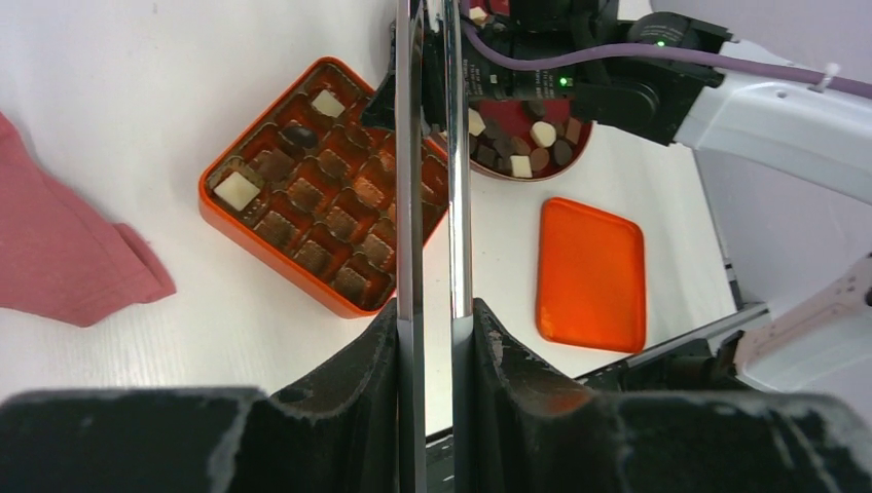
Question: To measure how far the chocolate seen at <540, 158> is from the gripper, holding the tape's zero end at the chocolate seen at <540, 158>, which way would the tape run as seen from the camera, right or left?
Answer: left

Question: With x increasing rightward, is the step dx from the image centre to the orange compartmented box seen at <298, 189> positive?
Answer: no

